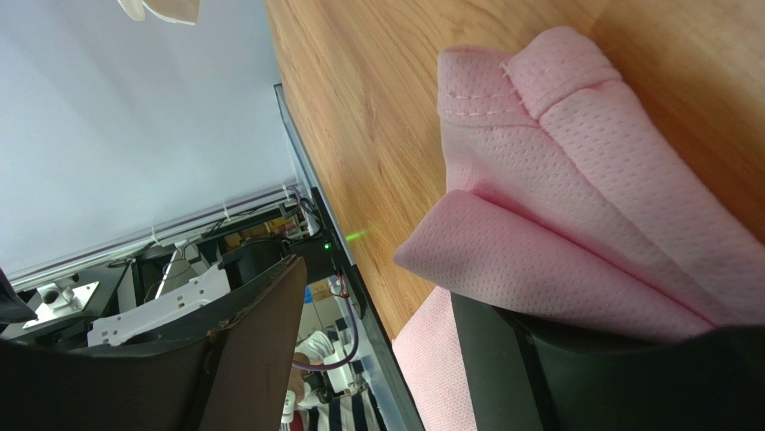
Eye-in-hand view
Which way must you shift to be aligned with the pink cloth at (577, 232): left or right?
Right.
